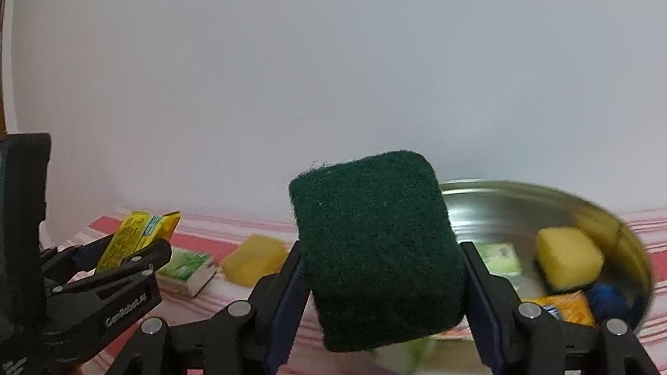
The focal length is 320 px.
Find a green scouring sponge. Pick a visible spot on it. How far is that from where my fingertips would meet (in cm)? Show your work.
Where the fingertips would meet: pixel (381, 252), depth ≈ 12.9 cm
Green scouring sponge: pixel (379, 247), depth ≈ 9.7 cm
Forward = object depth - fingertip depth = 9.7 - 12.9 = -3.2 cm
Right of the fingertips ≈ -0.1 cm
Down from the fingertips ≈ -1.1 cm
Distance = √(forward² + right² + down²) = √((-3.2)² + (-0.1)² + (-1.1)²) = 3.4 cm
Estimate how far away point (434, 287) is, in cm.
9.4
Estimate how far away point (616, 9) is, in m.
0.26
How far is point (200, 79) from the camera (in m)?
0.38
